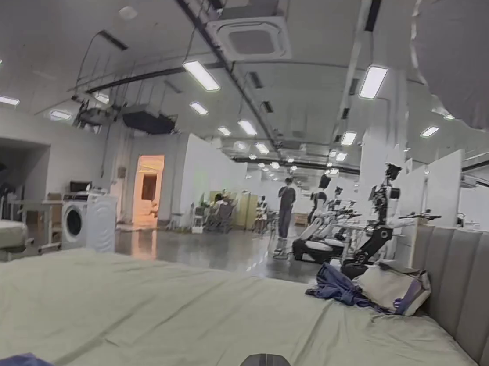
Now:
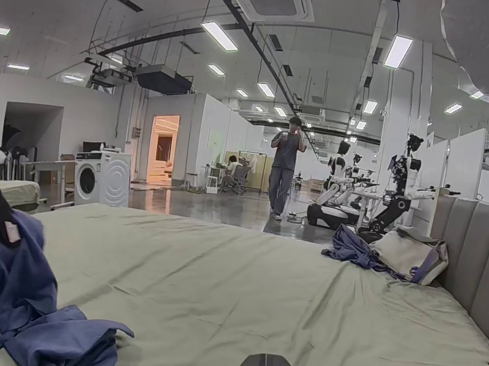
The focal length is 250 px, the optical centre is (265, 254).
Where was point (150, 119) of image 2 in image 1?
[135, 159]
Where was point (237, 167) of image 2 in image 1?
[221, 205]
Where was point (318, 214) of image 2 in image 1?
[303, 249]
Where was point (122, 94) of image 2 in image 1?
[107, 133]
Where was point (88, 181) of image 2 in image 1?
[74, 223]
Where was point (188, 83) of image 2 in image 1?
[171, 123]
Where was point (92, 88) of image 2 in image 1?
[79, 126]
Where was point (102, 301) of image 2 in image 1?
[94, 354]
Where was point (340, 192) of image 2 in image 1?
[324, 225]
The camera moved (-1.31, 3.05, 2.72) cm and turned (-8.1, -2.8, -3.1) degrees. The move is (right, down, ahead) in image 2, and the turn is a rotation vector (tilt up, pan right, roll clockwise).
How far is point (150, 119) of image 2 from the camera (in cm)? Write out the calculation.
In image 1: (135, 159)
Lens distortion: too large to triangulate
Depth ≈ 666.0 cm
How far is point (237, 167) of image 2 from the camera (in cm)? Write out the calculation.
In image 1: (221, 205)
Lens distortion: small
With the camera's turn undone = (221, 205) rotated by (8.1, 2.8, 3.1) degrees = (236, 165)
Parallax in y = 165 - 167 = -2 px, too small to triangulate
Depth ≈ 693.3 cm
